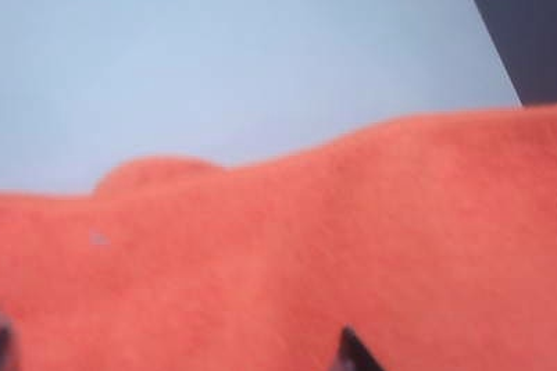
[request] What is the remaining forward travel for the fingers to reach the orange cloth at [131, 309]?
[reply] 5.8 centimeters
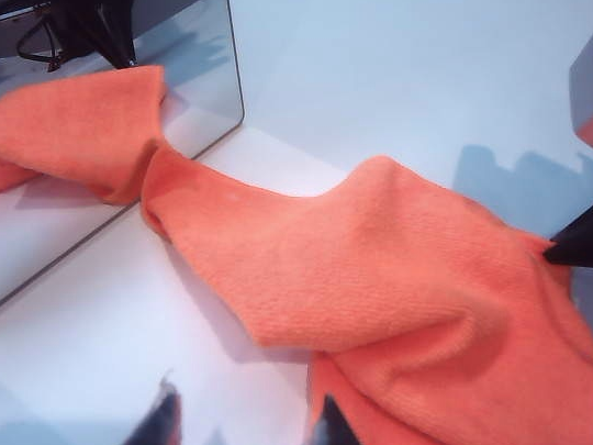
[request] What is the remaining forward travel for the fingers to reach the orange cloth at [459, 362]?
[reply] 10.7 centimeters
